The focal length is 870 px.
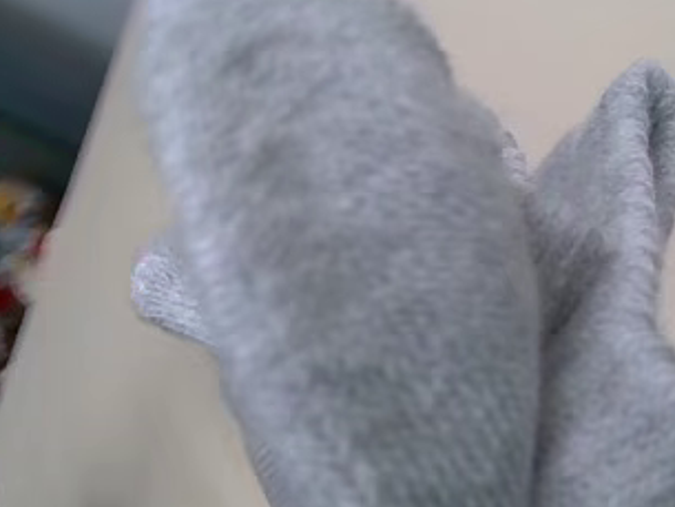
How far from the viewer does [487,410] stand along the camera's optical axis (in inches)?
2.32

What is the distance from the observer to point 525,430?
6.0 cm

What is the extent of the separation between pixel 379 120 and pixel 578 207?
0.024 meters

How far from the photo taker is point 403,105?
65 mm

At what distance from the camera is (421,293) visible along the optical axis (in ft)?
0.195

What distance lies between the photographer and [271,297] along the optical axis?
0.059 m

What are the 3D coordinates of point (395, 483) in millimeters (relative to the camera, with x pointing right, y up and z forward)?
(4, -15, 57)

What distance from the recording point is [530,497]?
0.060 metres

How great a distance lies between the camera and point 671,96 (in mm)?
81

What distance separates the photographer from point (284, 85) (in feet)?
0.212

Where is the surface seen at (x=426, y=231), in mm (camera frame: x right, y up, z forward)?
(6, 2, 61)

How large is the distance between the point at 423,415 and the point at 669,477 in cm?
1.7

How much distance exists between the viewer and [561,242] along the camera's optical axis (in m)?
0.078

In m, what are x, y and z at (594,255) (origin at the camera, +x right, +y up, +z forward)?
(0.021, 0.000, 0.071)
